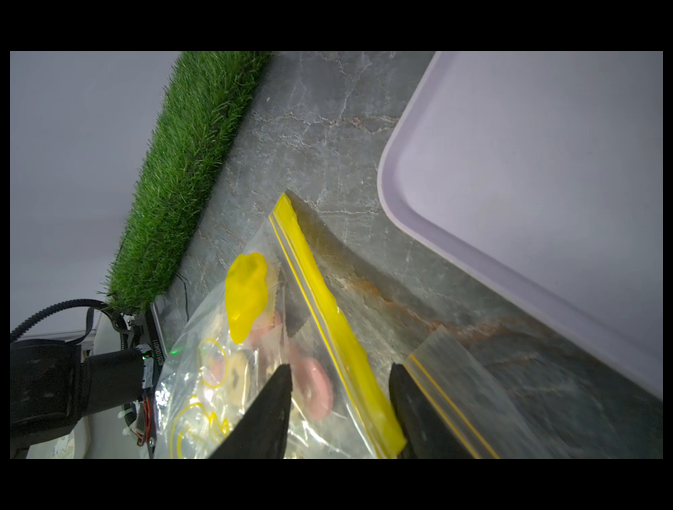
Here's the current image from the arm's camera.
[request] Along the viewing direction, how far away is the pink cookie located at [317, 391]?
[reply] 4.7 inches
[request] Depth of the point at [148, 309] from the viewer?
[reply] 14.0 inches
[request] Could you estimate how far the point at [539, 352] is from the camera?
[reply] 3.7 inches
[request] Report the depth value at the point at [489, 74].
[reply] 4.4 inches
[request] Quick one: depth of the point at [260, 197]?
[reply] 8.7 inches
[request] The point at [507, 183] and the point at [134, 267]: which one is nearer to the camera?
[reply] the point at [507, 183]
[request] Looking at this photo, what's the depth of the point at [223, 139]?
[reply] 9.9 inches
